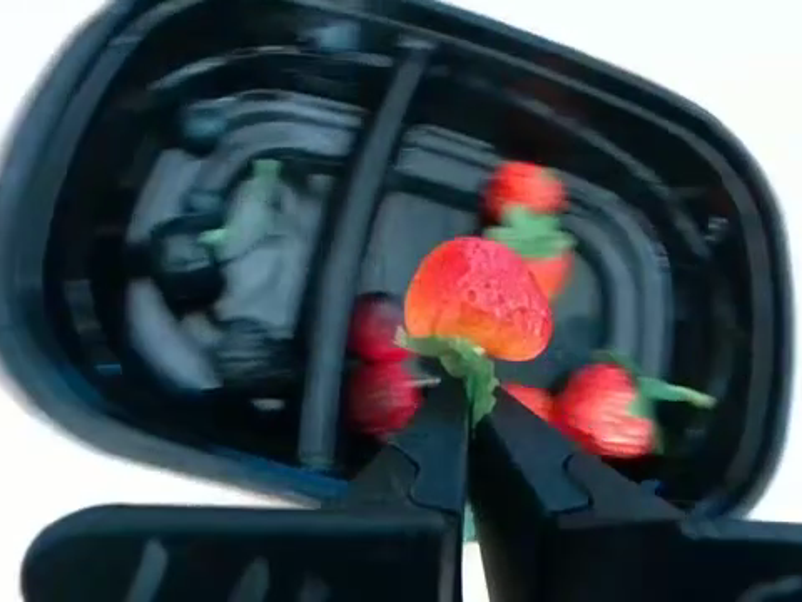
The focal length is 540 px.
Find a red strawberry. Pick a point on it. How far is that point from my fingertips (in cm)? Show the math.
Where the fingertips would meet: pixel (455, 401), depth ~ 11.0 cm
Red strawberry: pixel (376, 315), depth ~ 17.1 cm
Forward = object depth - fingertip depth = 17.1 - 11.0 = 6.1 cm
Right of the fingertips ~ -1.9 cm
Down from the fingertips ~ -1.6 cm
Total distance = sqrt(forward**2 + right**2 + down**2) = sqrt(6.1**2 + (-1.9)**2 + (-1.6)**2) = 6.6 cm
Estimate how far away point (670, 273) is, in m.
0.213
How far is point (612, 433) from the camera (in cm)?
17.4
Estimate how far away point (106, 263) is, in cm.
16.2
